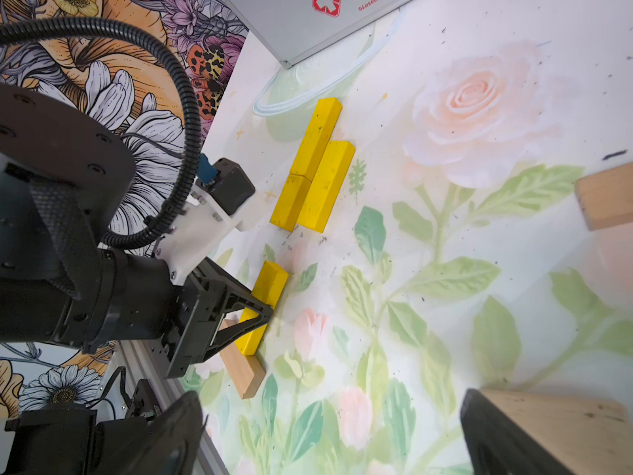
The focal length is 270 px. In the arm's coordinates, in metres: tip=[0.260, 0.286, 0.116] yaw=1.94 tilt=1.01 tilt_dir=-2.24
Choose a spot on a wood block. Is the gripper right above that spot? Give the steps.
Wood block: pixel (631, 192)
Going straight down, the gripper lands at: (437, 380)
Offset right in the image ~ 0.110 m
Offset up in the image ~ 0.087 m
Image right, in the arm's axes = (cos(yaw), sin(yaw)) = (cos(1.94), sin(1.94)) = (-0.361, 0.933)
Image up, in the arm's axes = (-sin(yaw), cos(yaw)) = (-0.933, -0.361)
Move = offset right * image right + offset up * image up = 0.110 * (-0.361, 0.933) + 0.087 * (-0.933, -0.361) = (-0.121, 0.071) m
New position = tip + move = (0.260, 0.286) + (-0.121, 0.071) = (0.139, 0.357) m
Length of the move = sqrt((-0.121)**2 + 0.071**2) = 0.140 m
Lined up (within 0.02 m)? 0.140 >= 0.02, so no
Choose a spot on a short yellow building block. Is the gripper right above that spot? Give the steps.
Short yellow building block: pixel (319, 129)
Going straight down, the gripper lands at: (437, 380)
Offset right in the image ~ -0.095 m
Offset up in the image ~ 0.236 m
Image right, in the arm's axes = (cos(yaw), sin(yaw)) = (cos(1.94), sin(1.94)) = (-0.361, 0.933)
Image up, in the arm's axes = (-sin(yaw), cos(yaw)) = (-0.933, -0.361)
Move = offset right * image right + offset up * image up = -0.095 * (-0.361, 0.933) + 0.236 * (-0.933, -0.361) = (-0.186, -0.174) m
New position = tip + move = (0.260, 0.286) + (-0.186, -0.174) = (0.074, 0.112) m
Length of the move = sqrt((-0.186)**2 + (-0.174)**2) = 0.255 m
Lined up (within 0.02 m)? 0.255 >= 0.02, so no
